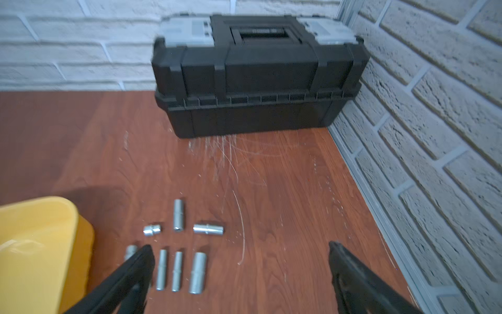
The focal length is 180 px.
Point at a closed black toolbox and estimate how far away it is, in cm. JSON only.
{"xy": [255, 76], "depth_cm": 31.4}
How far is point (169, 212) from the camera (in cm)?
31.7
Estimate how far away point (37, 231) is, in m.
0.278
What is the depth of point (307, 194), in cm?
35.3
